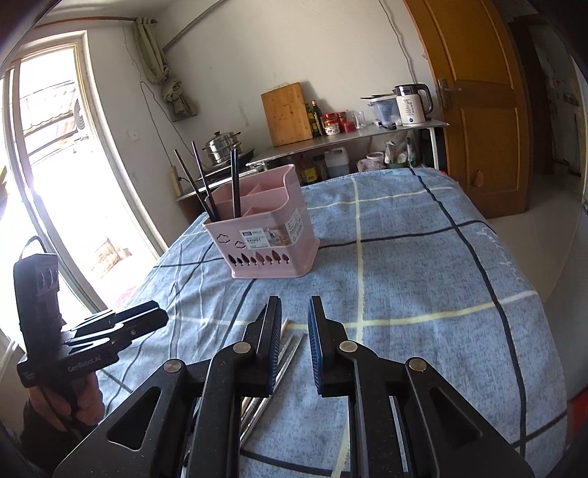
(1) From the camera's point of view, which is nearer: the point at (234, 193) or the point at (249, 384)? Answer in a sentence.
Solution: Looking at the point at (234, 193) and the point at (249, 384), what sits nearer the lens is the point at (249, 384).
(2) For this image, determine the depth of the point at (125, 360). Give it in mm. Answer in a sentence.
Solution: From where the picture was taken, the point at (125, 360) is about 268 mm away.
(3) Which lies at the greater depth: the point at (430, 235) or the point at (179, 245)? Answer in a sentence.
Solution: Depth comparison of the point at (430, 235) and the point at (179, 245): the farther is the point at (179, 245).
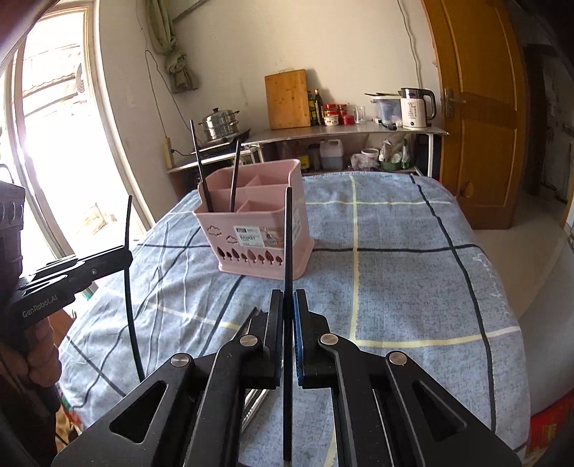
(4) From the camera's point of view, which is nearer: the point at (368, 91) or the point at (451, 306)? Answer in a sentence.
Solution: Looking at the point at (368, 91) and the point at (451, 306), what sits nearer the lens is the point at (451, 306).
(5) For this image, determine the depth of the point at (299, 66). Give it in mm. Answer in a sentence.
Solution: From where the picture was taken, the point at (299, 66) is about 1186 mm away.
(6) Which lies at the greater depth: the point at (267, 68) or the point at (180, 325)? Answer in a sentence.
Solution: Depth comparison of the point at (267, 68) and the point at (180, 325): the farther is the point at (267, 68).
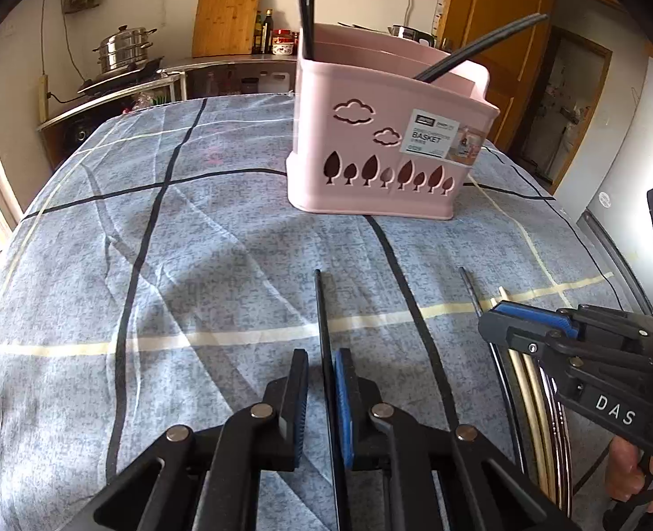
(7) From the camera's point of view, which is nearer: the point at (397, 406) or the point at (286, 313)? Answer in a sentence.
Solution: Looking at the point at (397, 406) and the point at (286, 313), what sits nearer the lens is the point at (397, 406).
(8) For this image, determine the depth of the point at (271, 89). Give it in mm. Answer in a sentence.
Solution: From where the picture was taken, the point at (271, 89) is about 1166 mm away.
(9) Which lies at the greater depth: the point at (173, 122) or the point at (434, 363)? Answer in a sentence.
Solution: Depth comparison of the point at (173, 122) and the point at (434, 363): the farther is the point at (173, 122).
